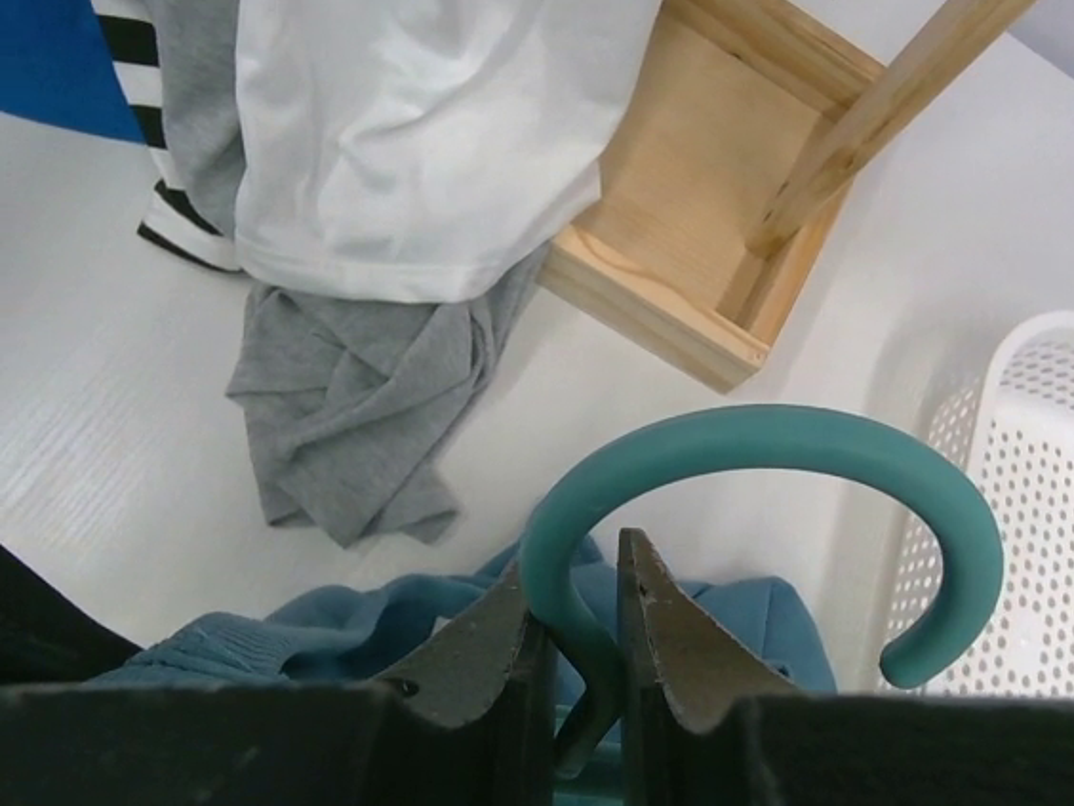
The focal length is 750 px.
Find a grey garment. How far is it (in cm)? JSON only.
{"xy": [349, 387], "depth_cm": 38.0}
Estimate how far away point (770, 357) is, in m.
0.472
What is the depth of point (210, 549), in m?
0.369
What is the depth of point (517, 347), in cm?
43.2
